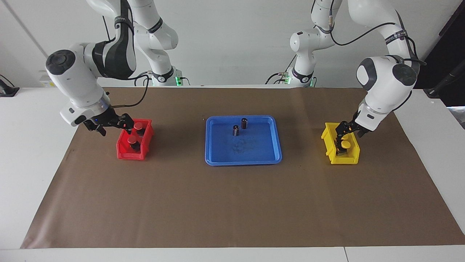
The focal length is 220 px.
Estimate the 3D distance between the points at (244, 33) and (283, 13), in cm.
30.1
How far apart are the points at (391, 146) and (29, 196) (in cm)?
155.6
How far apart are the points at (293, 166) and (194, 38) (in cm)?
122.8
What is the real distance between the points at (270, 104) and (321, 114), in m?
0.266
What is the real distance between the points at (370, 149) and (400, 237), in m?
0.371
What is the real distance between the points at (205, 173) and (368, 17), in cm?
81.5
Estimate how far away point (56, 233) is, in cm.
79.6
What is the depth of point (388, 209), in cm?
86.9
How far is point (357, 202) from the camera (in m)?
0.881
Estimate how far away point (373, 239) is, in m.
0.806
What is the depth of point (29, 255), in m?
0.759
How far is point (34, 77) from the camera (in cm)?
187.9
